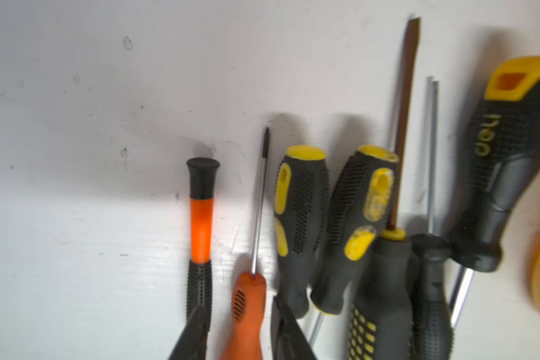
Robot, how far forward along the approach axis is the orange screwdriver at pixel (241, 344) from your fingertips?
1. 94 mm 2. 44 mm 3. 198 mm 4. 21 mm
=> 4
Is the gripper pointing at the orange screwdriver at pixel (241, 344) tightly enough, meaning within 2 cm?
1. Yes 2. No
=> 2
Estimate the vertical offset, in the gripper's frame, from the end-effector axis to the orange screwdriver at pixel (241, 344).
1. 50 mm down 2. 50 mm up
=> 1
